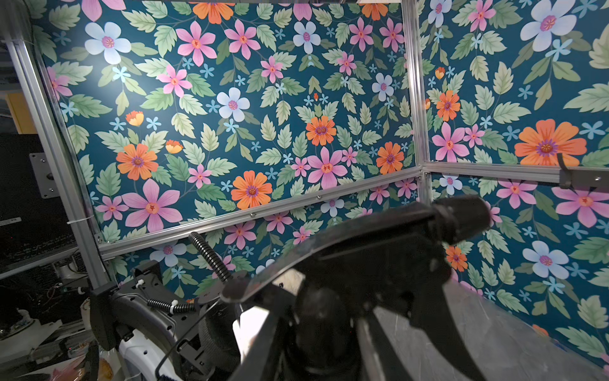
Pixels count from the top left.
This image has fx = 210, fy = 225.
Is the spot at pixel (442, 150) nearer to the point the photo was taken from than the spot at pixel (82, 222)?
no
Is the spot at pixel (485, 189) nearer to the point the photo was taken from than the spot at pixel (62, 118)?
no
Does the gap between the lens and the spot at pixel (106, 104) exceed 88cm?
no
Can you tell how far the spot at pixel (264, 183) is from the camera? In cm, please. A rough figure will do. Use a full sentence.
The spot at pixel (264, 183) lies at roughly 65cm from the camera.
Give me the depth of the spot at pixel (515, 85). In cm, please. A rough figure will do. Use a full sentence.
From the viewpoint of this photo, the spot at pixel (515, 85) is 51cm away.
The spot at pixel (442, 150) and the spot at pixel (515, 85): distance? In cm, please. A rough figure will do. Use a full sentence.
As the crow flies, the spot at pixel (442, 150) to the spot at pixel (515, 85) is 25cm.
